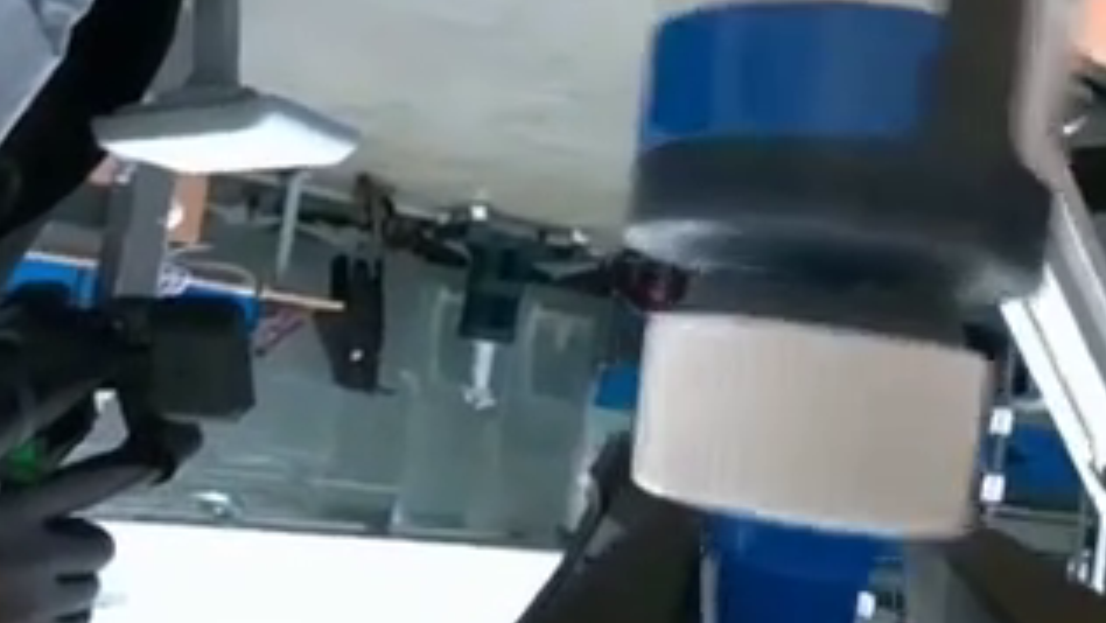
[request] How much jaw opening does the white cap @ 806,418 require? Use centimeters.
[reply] 1.3 centimeters
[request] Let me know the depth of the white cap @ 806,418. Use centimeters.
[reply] 7.6 centimeters
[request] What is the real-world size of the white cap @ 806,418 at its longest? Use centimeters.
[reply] 2.5 centimeters
